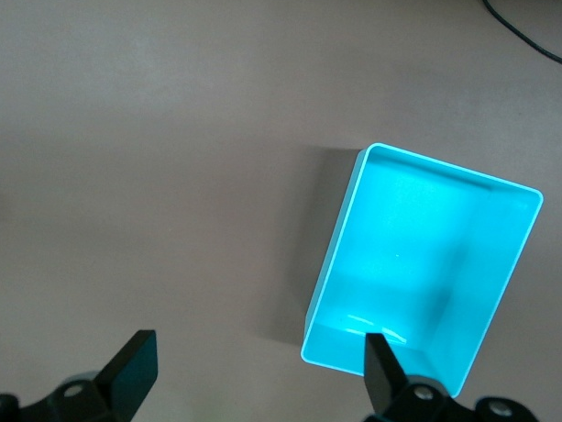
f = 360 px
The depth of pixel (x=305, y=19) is 51.0 centimeters.
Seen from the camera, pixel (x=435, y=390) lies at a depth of 10.4 centimeters.
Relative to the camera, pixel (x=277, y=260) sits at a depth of 58.5 centimeters.
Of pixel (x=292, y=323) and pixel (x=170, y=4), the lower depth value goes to pixel (x=170, y=4).
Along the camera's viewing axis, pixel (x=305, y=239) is 57.6 centimeters out.
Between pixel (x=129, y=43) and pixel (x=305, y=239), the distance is 39.9 centimeters.
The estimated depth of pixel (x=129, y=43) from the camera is 52.4 centimeters.
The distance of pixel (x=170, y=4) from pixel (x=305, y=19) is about 19.7 centimeters.
